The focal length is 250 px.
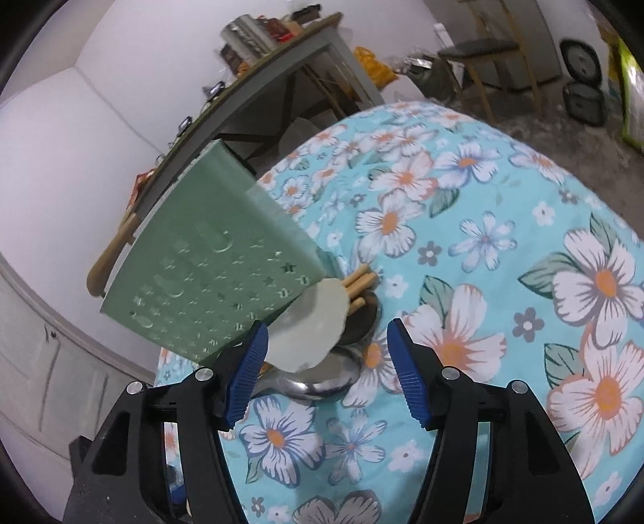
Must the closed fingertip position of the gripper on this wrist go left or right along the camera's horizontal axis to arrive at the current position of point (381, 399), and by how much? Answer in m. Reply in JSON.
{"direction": "right", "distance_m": 0.028}

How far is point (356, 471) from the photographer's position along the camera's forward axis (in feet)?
0.327

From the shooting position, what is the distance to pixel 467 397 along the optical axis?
63 millimetres

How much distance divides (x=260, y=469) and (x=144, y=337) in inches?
6.20

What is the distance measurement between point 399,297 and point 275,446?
13.5 centimetres

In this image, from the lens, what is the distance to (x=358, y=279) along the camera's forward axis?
0.174 meters

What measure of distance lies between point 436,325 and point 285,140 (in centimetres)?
117.2

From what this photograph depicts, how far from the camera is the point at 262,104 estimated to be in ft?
4.224

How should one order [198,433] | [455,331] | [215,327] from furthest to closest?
[215,327] → [455,331] → [198,433]

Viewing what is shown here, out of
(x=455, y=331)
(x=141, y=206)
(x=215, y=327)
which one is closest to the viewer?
(x=455, y=331)

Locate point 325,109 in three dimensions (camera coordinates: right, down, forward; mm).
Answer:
(-18, -857, 1172)

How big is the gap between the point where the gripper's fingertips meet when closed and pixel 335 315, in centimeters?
2.1

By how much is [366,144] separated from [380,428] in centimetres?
31.2

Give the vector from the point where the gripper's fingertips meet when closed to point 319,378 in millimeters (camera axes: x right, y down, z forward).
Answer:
(-7, 35, 15)

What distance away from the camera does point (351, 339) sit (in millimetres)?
160

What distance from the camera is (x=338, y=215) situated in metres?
0.246

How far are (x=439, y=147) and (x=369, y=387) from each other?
0.221 m

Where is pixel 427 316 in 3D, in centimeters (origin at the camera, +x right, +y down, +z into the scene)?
(5.8, 3.0, 13.5)

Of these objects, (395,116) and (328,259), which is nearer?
(328,259)

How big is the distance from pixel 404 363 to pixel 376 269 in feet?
0.299

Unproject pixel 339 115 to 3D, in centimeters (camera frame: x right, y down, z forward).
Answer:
(5.5, -75.7, 109.4)

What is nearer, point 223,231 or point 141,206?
point 223,231

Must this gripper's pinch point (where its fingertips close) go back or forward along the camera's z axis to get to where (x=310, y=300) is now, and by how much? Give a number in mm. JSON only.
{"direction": "forward", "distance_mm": 43}

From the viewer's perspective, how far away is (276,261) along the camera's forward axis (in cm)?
16.2

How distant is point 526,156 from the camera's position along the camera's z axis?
0.465 ft

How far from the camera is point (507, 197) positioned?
0.135 m

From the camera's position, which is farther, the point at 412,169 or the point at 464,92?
the point at 464,92
